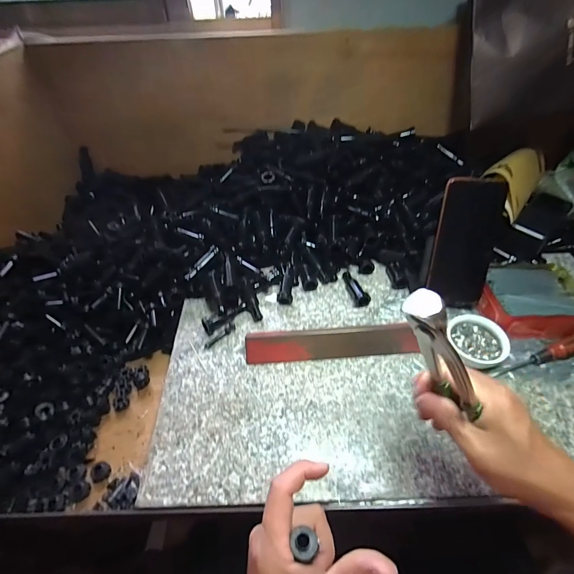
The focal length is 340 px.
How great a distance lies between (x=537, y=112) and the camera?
573 mm

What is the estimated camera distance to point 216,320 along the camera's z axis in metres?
0.47

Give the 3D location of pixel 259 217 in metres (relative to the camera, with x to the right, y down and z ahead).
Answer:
(-0.045, -0.112, 0.551)

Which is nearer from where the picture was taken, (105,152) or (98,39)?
(98,39)

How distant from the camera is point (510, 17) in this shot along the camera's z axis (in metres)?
0.50

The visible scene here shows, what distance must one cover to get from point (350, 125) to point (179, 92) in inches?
13.88

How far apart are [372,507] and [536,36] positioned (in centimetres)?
67.5

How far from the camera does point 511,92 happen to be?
547mm

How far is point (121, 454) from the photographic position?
0.39m

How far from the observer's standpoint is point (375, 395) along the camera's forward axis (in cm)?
41.1

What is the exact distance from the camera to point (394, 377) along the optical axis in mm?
424

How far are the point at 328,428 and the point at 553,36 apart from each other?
63.9 cm

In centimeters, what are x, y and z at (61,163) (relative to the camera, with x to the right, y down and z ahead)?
(-43.4, -23.7, 65.1)

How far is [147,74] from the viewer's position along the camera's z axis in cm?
66.3

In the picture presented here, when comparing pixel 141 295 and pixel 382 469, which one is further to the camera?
pixel 141 295

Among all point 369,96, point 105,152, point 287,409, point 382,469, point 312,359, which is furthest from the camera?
point 105,152

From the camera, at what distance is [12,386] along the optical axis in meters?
0.40

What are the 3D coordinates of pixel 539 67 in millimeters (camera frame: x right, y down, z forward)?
(388, -338, 521)

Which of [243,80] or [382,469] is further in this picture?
[243,80]

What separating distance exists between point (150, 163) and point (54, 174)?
18.4cm

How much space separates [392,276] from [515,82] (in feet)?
1.20

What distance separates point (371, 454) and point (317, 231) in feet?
1.14

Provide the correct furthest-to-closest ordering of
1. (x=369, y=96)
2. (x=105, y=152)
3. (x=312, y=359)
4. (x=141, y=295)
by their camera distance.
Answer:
(x=105, y=152), (x=369, y=96), (x=141, y=295), (x=312, y=359)
